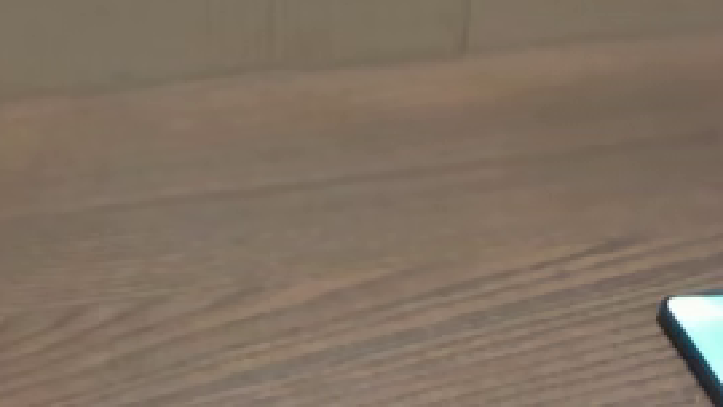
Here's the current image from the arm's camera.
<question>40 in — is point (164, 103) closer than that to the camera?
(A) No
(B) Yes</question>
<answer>(B) Yes</answer>
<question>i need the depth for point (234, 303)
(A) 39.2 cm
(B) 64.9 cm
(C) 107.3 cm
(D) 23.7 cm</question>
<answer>(A) 39.2 cm</answer>
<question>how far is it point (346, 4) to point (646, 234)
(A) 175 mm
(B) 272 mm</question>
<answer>(B) 272 mm</answer>
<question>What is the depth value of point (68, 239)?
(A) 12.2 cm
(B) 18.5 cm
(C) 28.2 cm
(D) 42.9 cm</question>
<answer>(D) 42.9 cm</answer>
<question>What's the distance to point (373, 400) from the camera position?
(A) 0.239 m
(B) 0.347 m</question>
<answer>(B) 0.347 m</answer>
